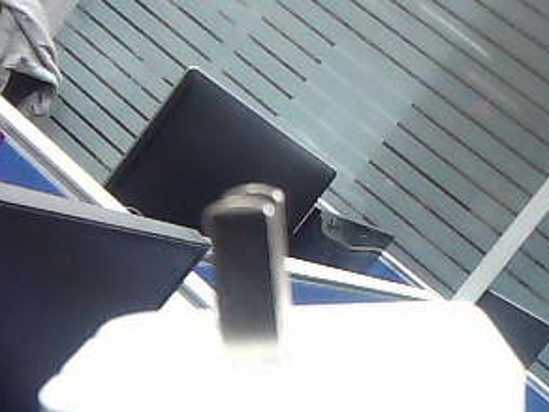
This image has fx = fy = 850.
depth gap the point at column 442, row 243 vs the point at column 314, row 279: 0.61 metres
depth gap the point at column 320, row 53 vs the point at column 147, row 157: 0.78 metres
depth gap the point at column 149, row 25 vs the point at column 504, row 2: 0.35 metres
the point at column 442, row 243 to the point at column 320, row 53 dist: 0.54 metres
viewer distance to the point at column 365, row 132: 1.92 metres
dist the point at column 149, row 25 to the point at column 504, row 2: 0.87 metres
